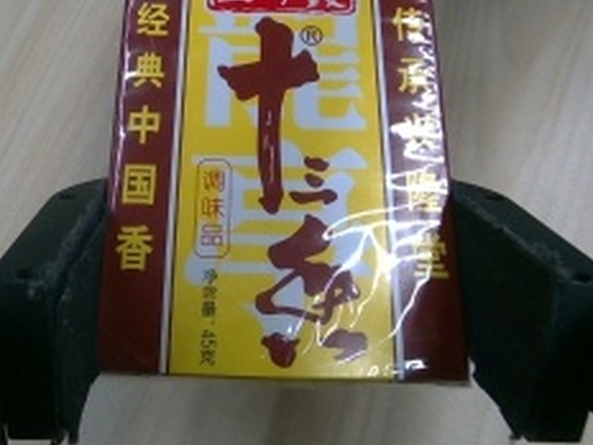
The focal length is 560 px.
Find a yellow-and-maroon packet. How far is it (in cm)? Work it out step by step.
Location: (279, 244)
Edges: (116, 129), (440, 129)
Apparent size = 440 − 116 = 324 px
Real size ≈ 5.0 cm
Distance = focal length × real size ÷ apparent size = 560 × 5.0 ÷ 324 = 8.6 cm
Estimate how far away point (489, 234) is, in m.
0.075
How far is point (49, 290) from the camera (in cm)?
6.5
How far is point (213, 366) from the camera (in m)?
0.077
